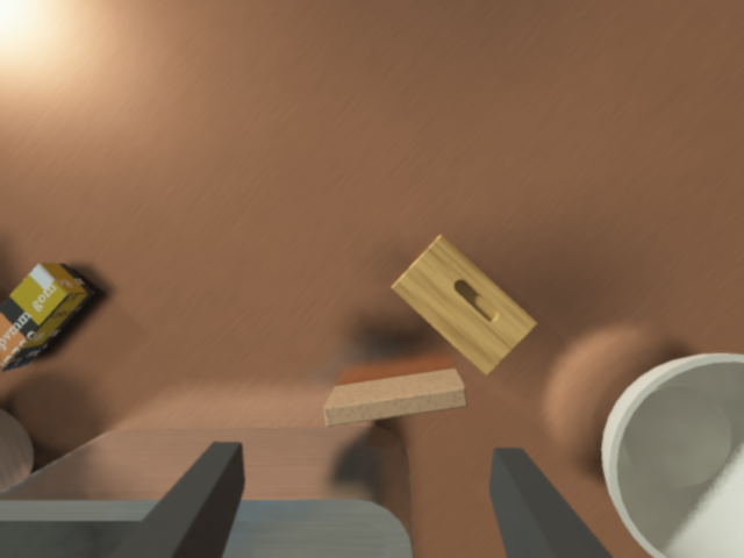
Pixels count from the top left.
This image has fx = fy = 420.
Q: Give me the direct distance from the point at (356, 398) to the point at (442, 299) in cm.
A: 5.9
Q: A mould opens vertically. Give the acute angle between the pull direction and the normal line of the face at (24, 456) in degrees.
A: 90
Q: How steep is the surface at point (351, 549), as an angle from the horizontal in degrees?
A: 0
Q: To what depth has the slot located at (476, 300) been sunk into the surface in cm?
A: 0.6
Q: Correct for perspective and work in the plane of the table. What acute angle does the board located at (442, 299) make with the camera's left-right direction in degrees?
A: 43
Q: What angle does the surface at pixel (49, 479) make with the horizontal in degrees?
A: 90
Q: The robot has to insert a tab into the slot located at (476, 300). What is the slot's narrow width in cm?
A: 0.6
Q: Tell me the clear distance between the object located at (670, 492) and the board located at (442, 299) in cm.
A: 4.4
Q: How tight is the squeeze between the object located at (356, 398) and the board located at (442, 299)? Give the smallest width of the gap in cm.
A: 0.8
